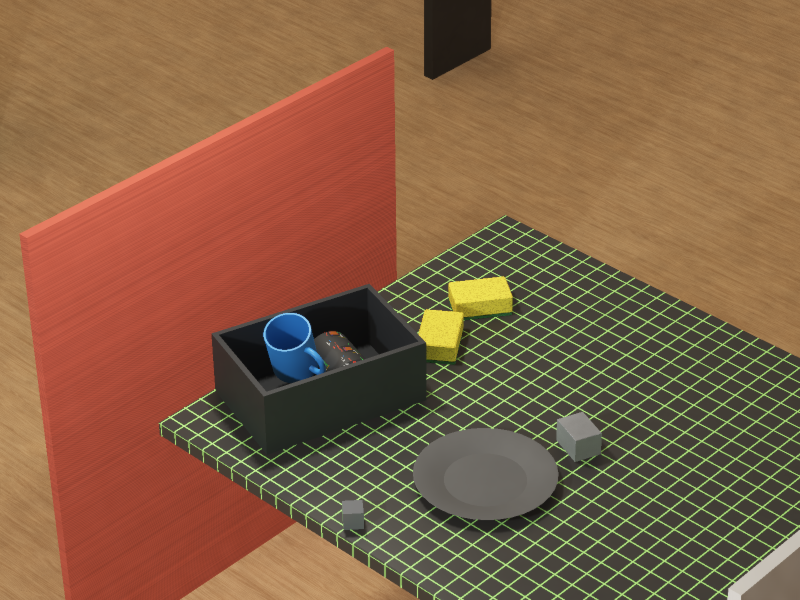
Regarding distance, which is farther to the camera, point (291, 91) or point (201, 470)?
point (291, 91)

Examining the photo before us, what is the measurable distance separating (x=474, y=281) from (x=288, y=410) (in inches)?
20.70

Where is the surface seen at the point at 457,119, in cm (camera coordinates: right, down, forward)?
(15.5, -48.6, 606.9)

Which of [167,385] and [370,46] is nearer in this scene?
[167,385]

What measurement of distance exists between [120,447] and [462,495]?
33.79 inches

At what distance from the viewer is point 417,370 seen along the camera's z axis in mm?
3765

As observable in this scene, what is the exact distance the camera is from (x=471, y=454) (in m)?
3.68

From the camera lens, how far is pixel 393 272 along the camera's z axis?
4612 mm

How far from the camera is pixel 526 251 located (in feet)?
13.72

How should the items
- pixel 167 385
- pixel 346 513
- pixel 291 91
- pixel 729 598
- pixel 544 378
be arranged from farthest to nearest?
pixel 291 91, pixel 167 385, pixel 544 378, pixel 346 513, pixel 729 598

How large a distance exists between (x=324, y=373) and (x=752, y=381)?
29.32 inches

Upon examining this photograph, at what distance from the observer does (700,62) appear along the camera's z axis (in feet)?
20.72

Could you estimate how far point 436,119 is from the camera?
607.0 centimetres

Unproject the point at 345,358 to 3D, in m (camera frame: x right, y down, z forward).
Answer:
(-0.091, 0.098, 3.765)

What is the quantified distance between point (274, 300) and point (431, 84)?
6.527 ft

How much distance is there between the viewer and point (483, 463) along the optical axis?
3.66 meters

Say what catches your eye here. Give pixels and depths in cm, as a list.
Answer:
- mug [292, 348]: 380.9 cm
- block [352, 514]: 352.0 cm

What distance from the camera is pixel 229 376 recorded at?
374.9cm
